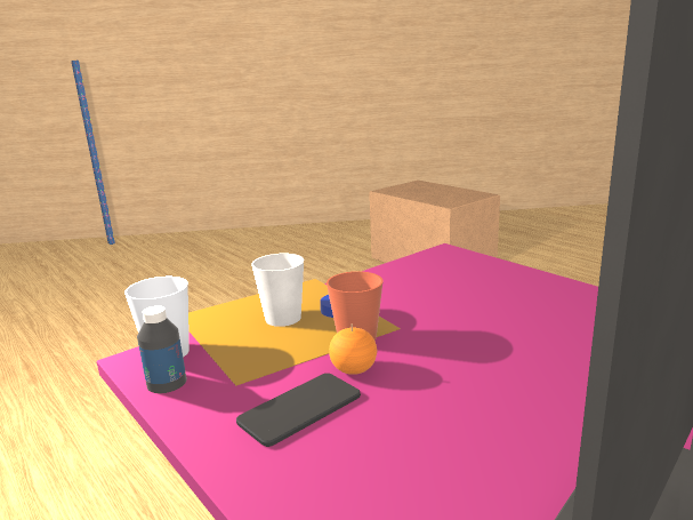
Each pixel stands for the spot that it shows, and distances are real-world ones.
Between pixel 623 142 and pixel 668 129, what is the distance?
38 millimetres

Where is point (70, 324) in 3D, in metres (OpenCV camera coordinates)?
(-1.240, 0.288, 2.569)

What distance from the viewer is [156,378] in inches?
30.92

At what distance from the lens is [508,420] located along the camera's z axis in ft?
2.291

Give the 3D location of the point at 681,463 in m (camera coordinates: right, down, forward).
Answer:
(0.351, 0.214, 0.598)

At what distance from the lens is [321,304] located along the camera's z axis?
1.005m

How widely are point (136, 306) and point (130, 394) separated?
126 mm

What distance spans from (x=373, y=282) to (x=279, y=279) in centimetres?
15.4

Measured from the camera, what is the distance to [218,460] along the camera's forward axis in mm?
654

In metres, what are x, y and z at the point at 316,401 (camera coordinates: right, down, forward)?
(-0.039, 0.184, 0.741)

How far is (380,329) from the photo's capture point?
37.09 inches

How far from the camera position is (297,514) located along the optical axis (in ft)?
1.868

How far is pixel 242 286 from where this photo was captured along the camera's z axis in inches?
114.10

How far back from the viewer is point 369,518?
56.0 centimetres

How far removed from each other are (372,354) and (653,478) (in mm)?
460

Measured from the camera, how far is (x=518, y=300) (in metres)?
1.029
